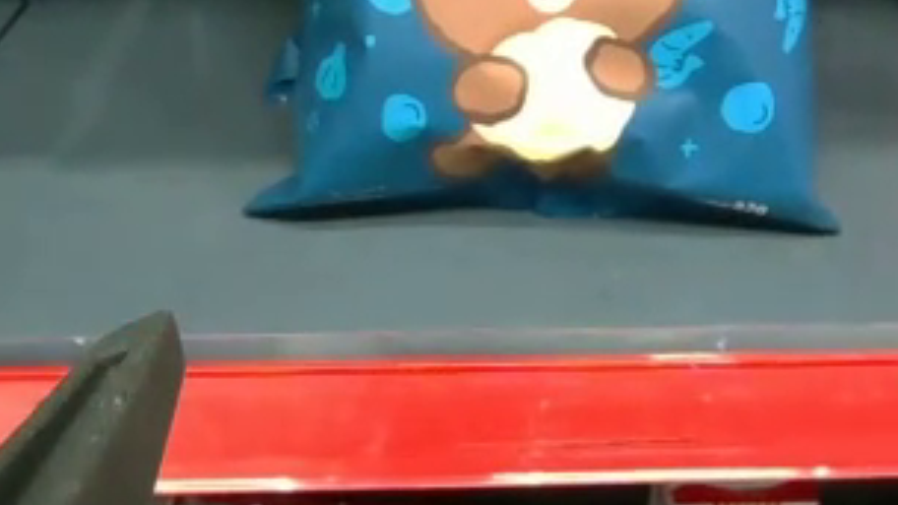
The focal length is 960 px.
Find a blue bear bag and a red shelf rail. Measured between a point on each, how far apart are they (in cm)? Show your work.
Blue bear bag: pixel (547, 63), depth ≈ 30.3 cm
Red shelf rail: pixel (385, 423), depth ≈ 30.0 cm
Difference in the image plane ≈ 12.5 cm
Depth difference = 30.3 - 30.0 = 0.3 cm
Distance = √(difference in the image plane² + depth difference²) = √(12.5² + 0.3²) = 12.5 cm
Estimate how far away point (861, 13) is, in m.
0.517
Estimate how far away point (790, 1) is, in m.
0.323
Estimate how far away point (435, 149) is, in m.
0.313
